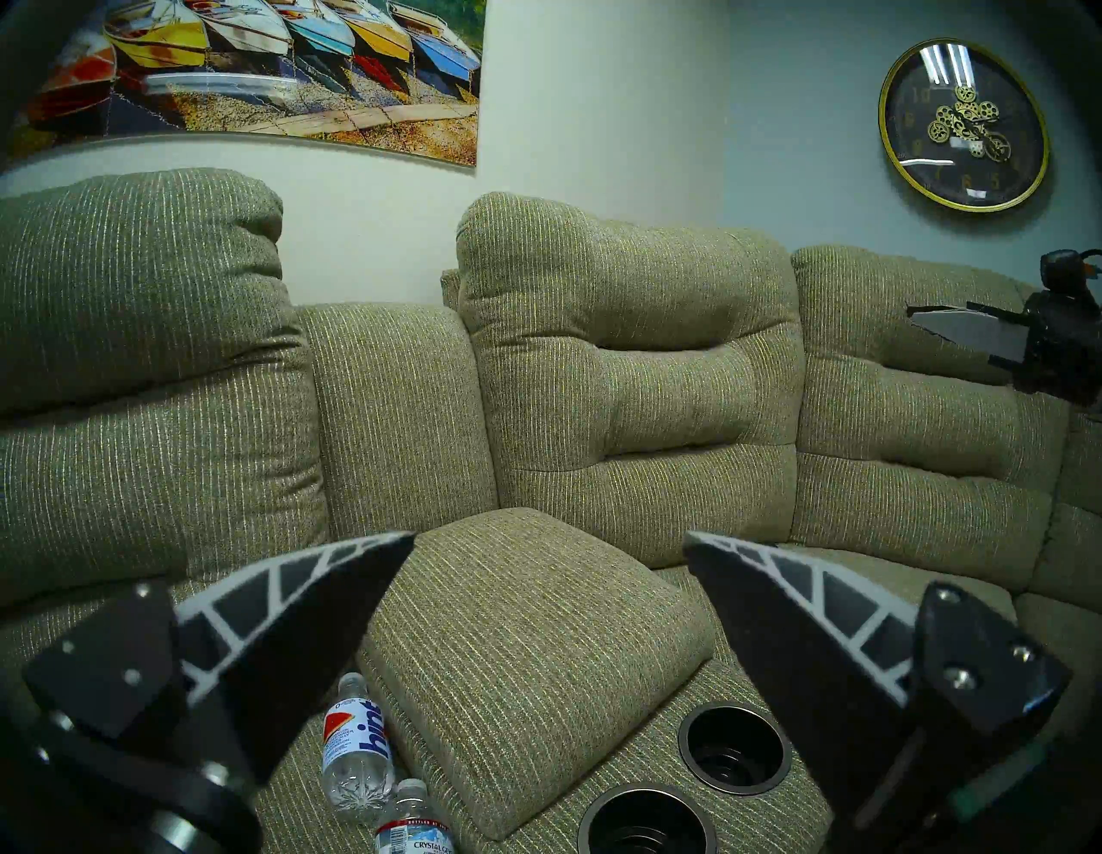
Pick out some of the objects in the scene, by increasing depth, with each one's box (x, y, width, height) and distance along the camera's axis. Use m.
black cup holder: [578, 783, 139, 71], 0.302 m
clear plastic water bottle: [322, 672, 72, 156], 0.316 m
black cup holder: [678, 702, 114, 94], 0.368 m
beige fabric sofa: [0, 170, 1102, 684], 0.703 m
colorful boat painting: [389, 2, 91, 62], 0.742 m

